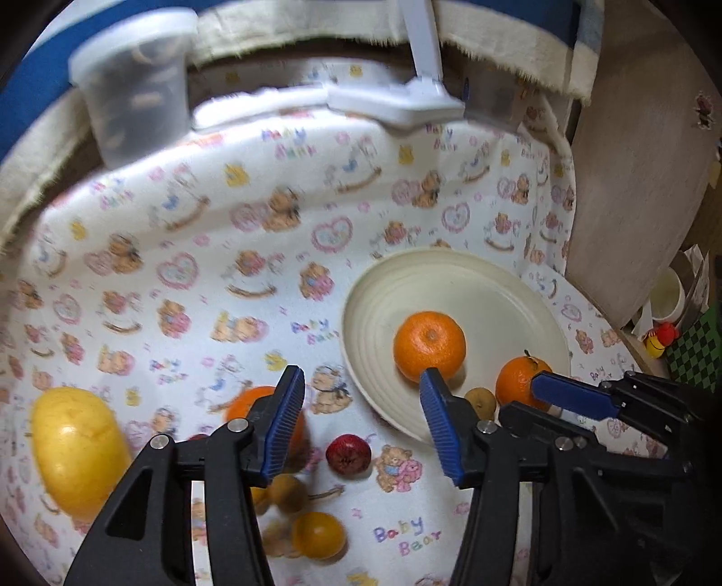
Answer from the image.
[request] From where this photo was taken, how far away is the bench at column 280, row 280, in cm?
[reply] 22.8 centimetres
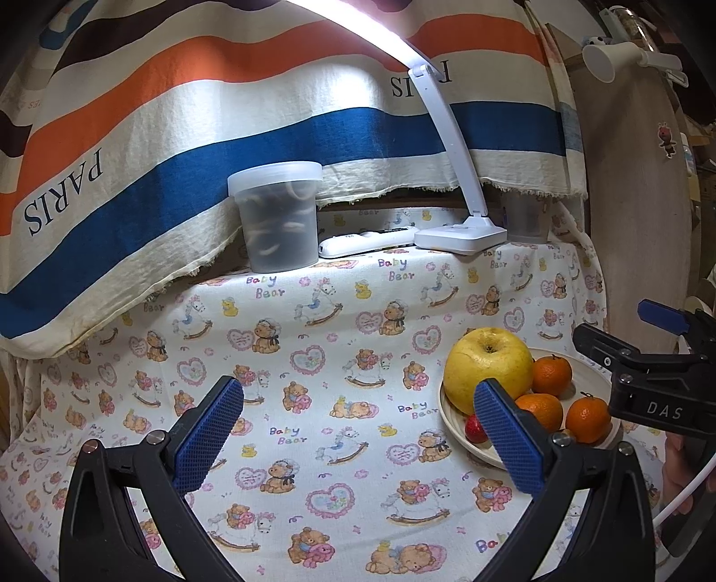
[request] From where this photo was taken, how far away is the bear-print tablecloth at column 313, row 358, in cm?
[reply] 27.7 centimetres
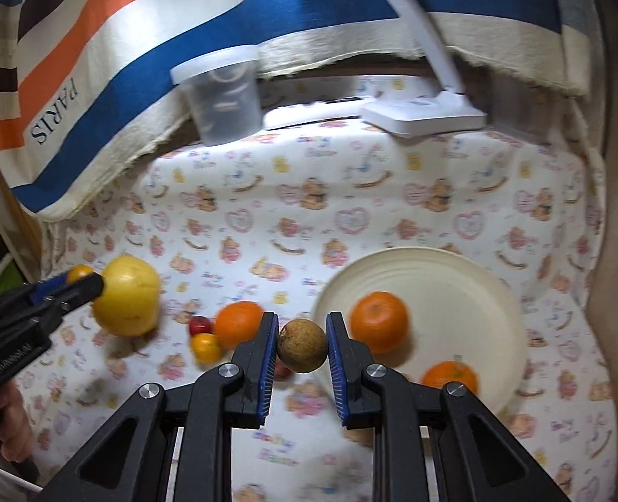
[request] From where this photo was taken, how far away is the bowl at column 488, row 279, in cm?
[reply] 22.2 centimetres
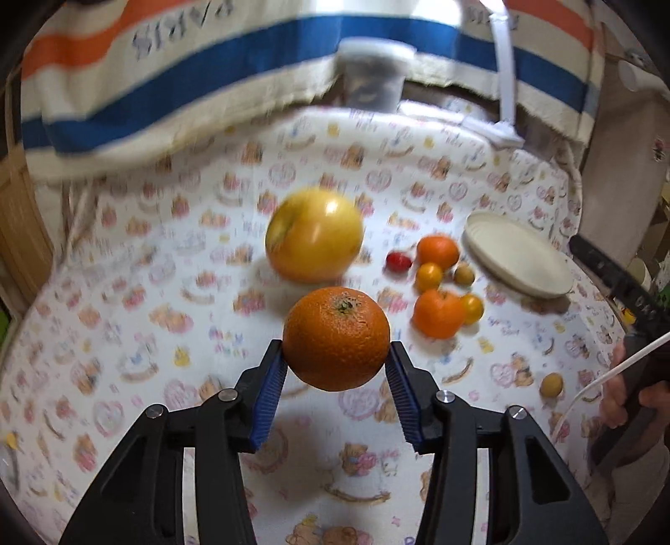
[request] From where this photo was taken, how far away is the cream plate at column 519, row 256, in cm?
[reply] 31.4 centimetres
